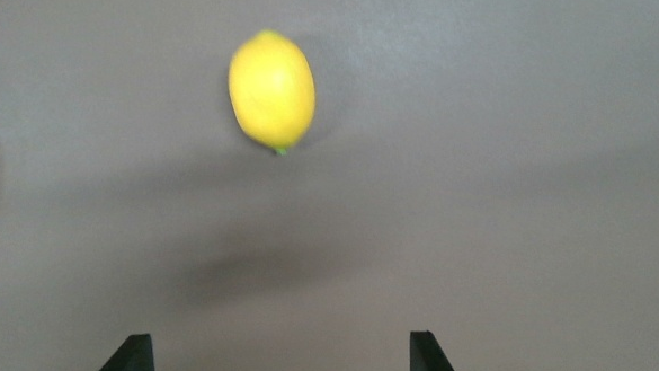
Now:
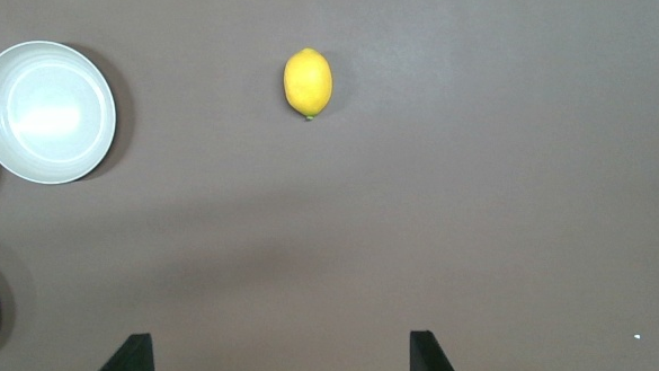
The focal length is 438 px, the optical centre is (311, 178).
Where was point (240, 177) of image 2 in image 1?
[173, 249]
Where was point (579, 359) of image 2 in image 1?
out of view
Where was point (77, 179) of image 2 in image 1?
out of view
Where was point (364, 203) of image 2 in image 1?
[375, 280]
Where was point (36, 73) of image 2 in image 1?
out of view
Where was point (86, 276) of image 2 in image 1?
out of view
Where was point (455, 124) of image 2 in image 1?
[522, 148]
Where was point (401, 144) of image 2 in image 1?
[433, 185]
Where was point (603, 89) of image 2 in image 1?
out of view
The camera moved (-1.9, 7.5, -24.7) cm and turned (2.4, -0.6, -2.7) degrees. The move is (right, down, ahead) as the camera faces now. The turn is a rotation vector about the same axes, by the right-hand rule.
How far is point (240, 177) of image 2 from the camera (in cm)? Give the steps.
Match in image 1: (173, 249)
Lens distortion: small
With the camera's turn undone = (173, 249) rotated by (-2.4, 0.6, 2.7) degrees = (173, 261)
Shift in y = 261 - 177 = 84 px
Pixels from centre = 261 - 178 = 83 px
Depth = (focal length × move down - pixels from centre × move ahead) / shift = (438 × 7.5 - 83 × (-24.7)) / 84 = (3285 - (-2050.1)) / 84 = 5335.1 / 84 = 63.5 cm
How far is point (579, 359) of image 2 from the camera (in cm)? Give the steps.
Match in image 1: out of view, so can't triangulate
Depth by eye ≈ 65.9 cm
